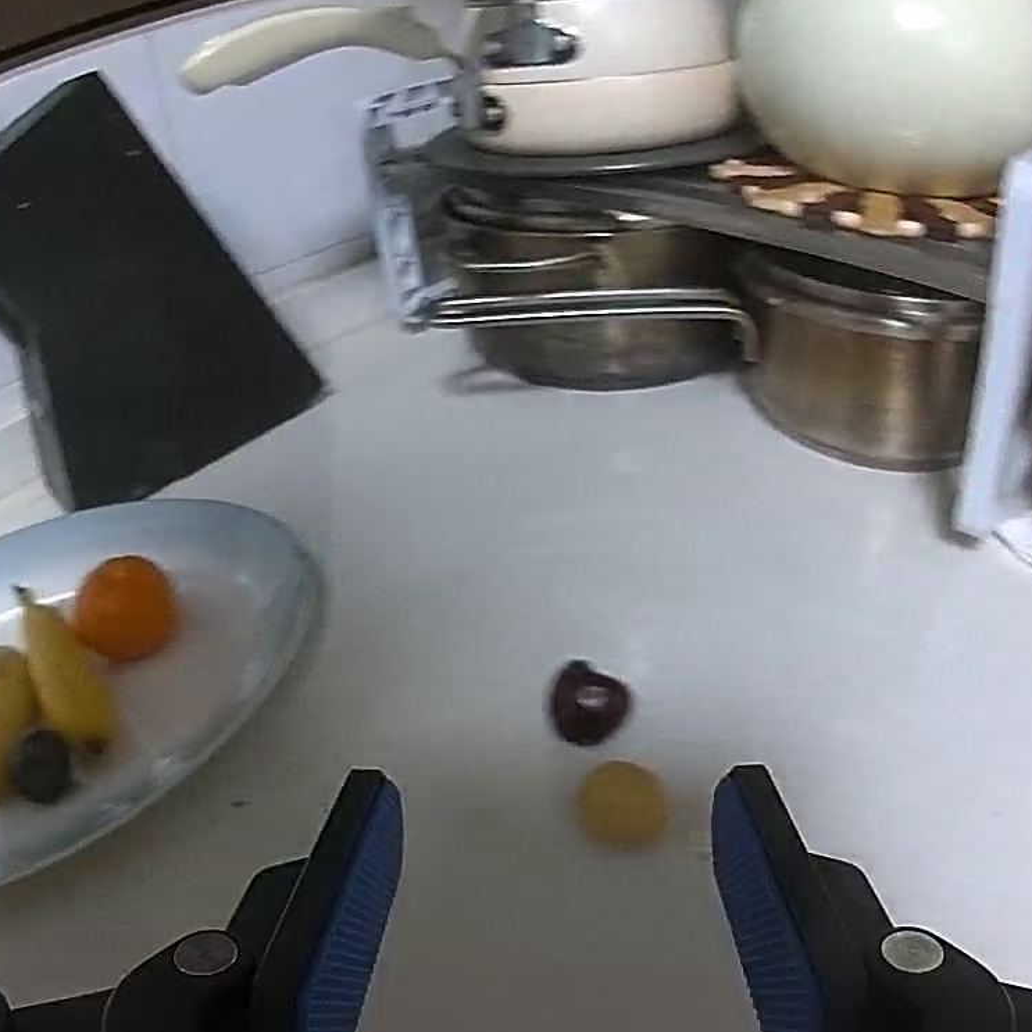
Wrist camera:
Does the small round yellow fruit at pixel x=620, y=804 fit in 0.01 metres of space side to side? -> No.
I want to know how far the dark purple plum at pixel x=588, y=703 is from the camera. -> 0.279 metres.
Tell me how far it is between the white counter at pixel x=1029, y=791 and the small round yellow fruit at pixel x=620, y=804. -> 0.141 metres.
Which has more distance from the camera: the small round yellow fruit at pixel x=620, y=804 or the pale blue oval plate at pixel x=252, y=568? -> The pale blue oval plate.
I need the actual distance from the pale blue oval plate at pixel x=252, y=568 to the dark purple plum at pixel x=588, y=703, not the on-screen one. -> 0.172 metres.
